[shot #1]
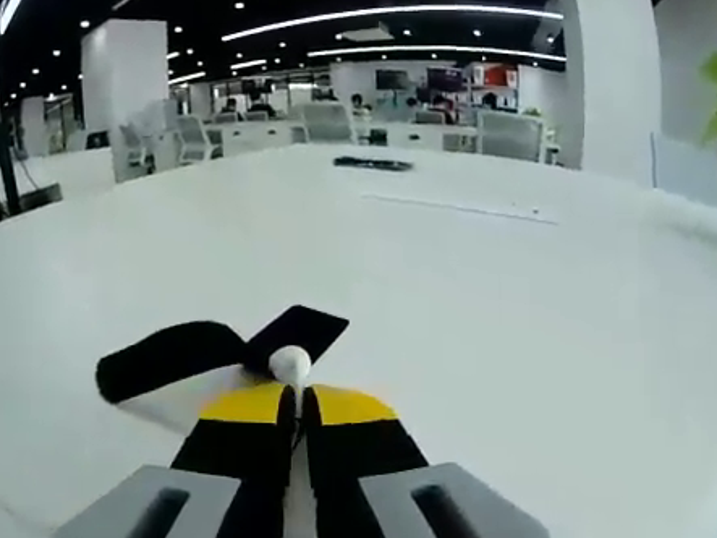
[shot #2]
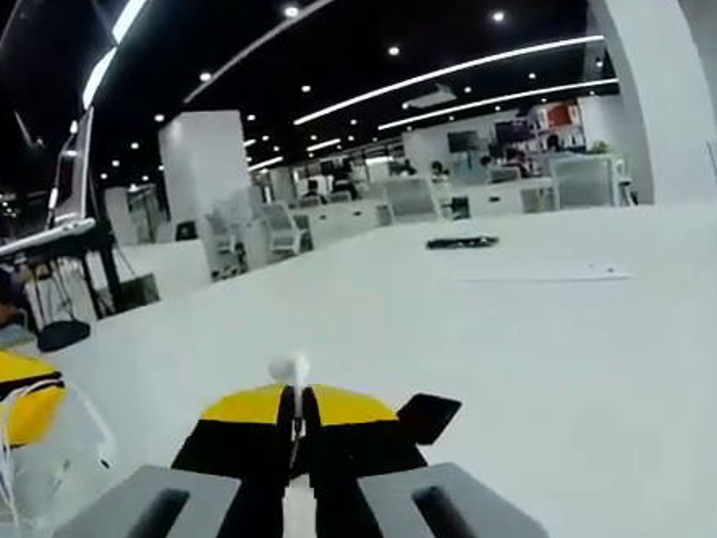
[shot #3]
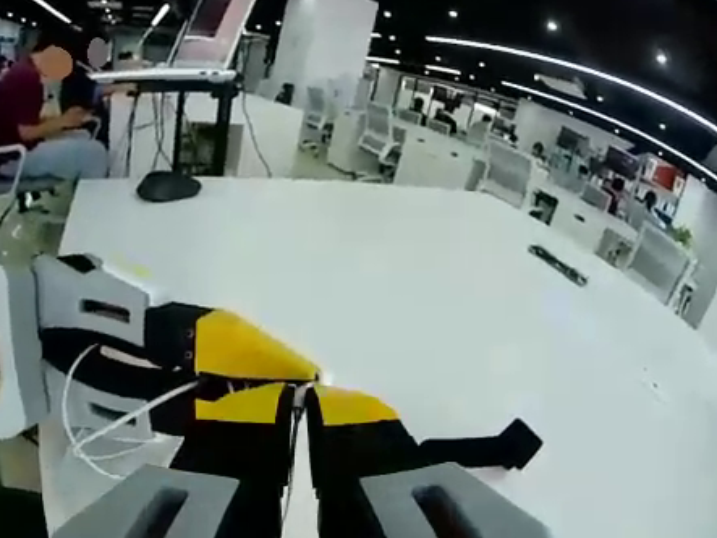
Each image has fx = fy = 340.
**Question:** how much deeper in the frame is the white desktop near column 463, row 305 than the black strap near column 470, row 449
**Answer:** 8.2 inches

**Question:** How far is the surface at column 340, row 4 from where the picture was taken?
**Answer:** 145.9 inches

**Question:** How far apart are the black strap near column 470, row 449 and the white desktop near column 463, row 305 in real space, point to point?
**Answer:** 8.9 inches

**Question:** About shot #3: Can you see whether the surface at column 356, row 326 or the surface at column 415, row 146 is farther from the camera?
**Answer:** The surface at column 415, row 146

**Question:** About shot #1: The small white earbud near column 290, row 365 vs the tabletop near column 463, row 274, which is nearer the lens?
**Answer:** The small white earbud

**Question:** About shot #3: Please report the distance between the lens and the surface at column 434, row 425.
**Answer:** 9.2 inches

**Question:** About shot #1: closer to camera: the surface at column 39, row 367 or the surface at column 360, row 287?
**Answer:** The surface at column 39, row 367

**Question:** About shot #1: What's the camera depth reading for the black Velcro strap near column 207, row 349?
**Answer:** 4.7 inches

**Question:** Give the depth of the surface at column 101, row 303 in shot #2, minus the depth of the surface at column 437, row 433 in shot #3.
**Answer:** 43.9 inches

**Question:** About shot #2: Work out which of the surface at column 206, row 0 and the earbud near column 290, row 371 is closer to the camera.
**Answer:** The earbud near column 290, row 371

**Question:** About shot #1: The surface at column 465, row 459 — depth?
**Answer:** 4.2 inches

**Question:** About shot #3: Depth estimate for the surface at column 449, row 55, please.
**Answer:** 180.4 inches

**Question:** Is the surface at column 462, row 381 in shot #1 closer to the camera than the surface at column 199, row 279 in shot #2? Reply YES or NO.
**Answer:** YES

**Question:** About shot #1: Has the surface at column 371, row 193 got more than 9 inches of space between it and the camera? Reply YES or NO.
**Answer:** YES

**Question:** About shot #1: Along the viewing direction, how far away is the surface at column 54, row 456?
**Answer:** 3.0 inches

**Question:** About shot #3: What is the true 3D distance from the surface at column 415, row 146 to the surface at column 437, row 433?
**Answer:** 116.2 inches

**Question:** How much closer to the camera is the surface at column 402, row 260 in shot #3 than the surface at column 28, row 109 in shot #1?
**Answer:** 98.1 inches

